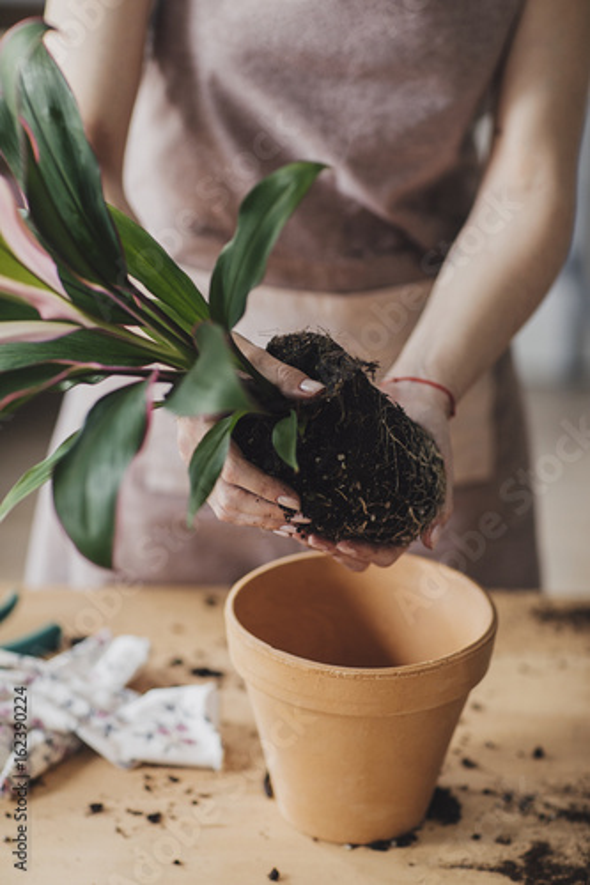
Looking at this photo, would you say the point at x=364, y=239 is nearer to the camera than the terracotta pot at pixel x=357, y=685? nope
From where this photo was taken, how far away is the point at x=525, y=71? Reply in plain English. The point at x=525, y=71 is at a depth of 122.4 centimetres.
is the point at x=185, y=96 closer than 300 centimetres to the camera yep
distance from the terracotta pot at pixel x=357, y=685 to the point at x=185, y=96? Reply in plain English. The terracotta pot at pixel x=357, y=685 and the point at x=185, y=96 are 61.8 centimetres apart.
